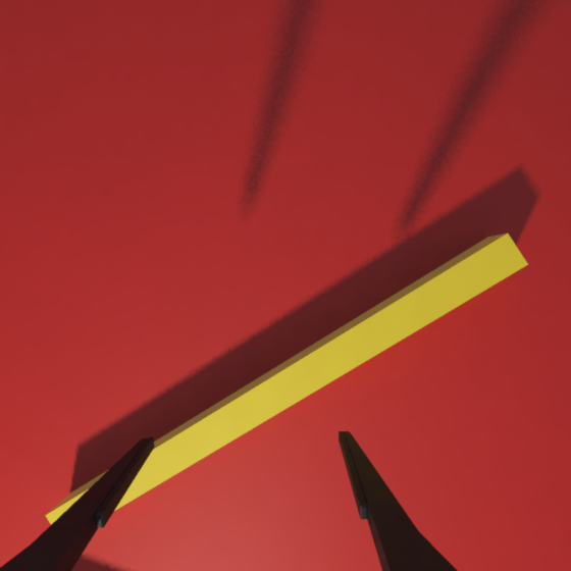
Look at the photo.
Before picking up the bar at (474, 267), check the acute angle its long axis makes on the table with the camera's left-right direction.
33°
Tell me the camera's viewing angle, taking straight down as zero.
6°
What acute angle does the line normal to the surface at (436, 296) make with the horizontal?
90°
